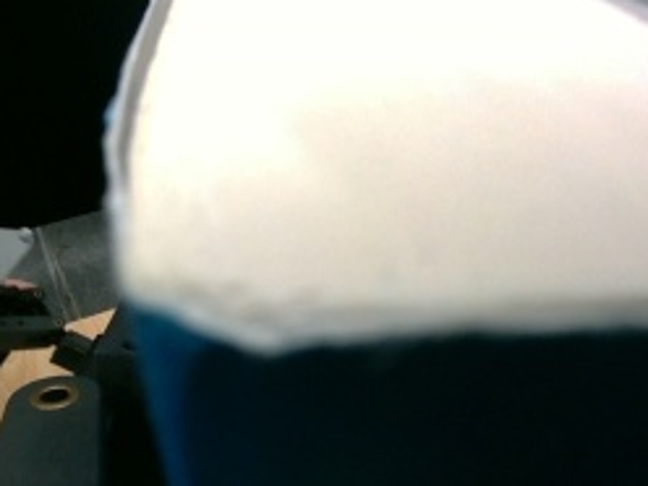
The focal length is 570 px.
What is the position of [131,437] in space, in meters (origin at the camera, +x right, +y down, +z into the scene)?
(-0.027, 0.027, 0.076)

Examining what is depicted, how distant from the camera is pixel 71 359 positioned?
1.043 ft

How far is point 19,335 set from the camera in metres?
0.286

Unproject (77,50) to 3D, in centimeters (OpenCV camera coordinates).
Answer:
(-52.6, -41.1, 116.5)

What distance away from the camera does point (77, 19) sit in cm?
112.8

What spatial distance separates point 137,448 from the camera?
7.6 centimetres

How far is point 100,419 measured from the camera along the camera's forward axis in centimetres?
6.9

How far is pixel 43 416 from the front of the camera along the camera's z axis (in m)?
0.067

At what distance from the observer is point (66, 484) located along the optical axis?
58 mm

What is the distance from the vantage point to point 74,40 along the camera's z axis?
3.770 ft

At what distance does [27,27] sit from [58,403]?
1229 mm

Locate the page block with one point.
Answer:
(469, 147)
